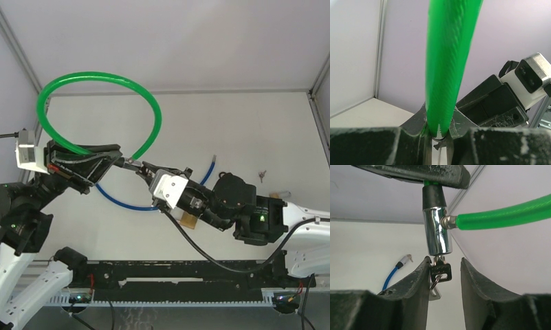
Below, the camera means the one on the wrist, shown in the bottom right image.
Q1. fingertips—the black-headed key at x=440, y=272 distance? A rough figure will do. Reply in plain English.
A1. The separation between the fingertips and the black-headed key at x=440, y=272 measures 2cm.

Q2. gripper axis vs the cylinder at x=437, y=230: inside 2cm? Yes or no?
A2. no

